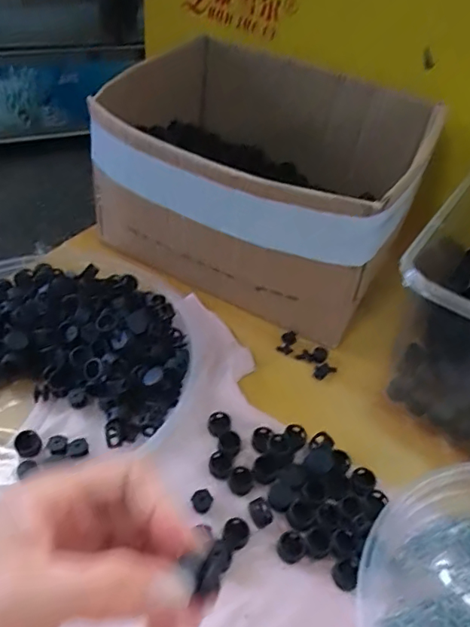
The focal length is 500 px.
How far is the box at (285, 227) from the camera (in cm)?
48.7
